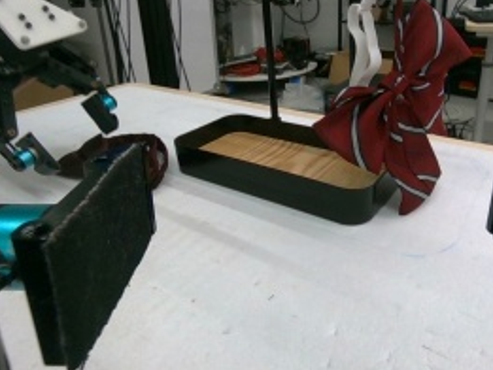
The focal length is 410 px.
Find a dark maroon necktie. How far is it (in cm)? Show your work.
Location: (378, 123)
Opposite edges: (366, 167), (460, 37)
Span in the image = sqrt((460 - 366)^2 + (167 - 37)^2) = 160 px
Real span: about 11.8 cm
Depth = focal length * real span / span in the image = 410 * 11.8 / 160 = 30.2 cm
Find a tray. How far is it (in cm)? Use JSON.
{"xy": [240, 165], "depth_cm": 33.8}
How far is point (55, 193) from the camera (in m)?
0.363
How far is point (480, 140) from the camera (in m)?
1.768
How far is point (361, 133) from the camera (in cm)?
28.5
